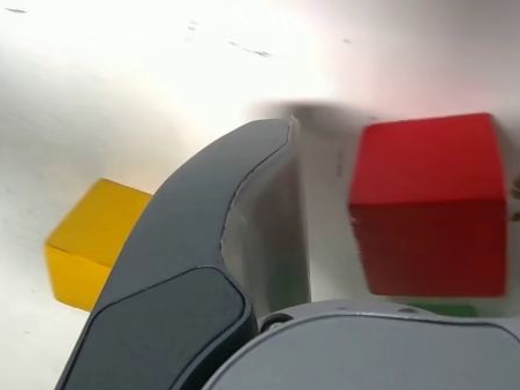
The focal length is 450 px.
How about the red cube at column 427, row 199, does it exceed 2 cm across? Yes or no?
Yes
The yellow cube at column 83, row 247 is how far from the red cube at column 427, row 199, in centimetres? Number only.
13.1
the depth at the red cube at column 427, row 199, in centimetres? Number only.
11.4
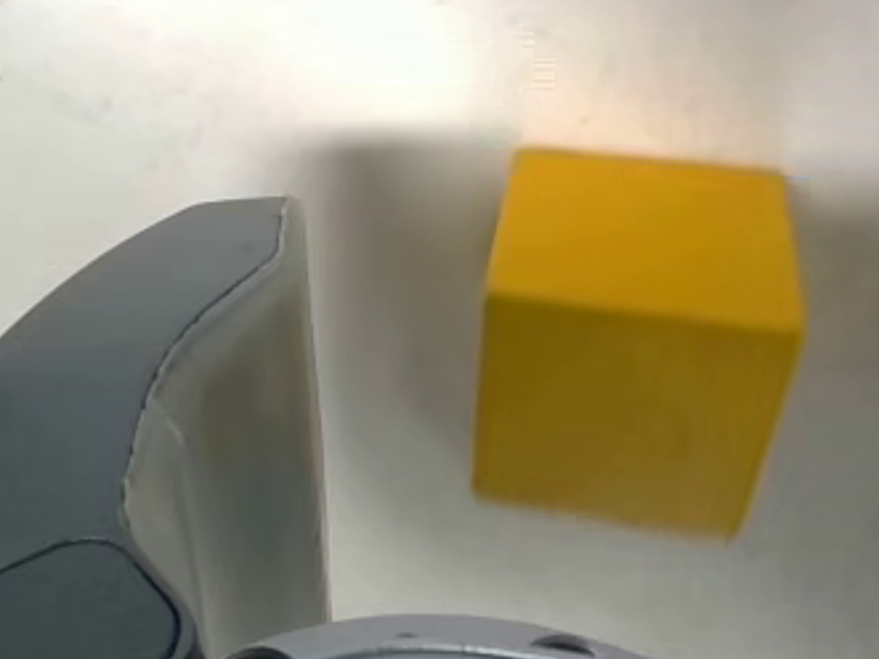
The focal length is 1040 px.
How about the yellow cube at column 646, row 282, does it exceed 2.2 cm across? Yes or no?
Yes
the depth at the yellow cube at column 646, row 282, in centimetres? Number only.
13.6
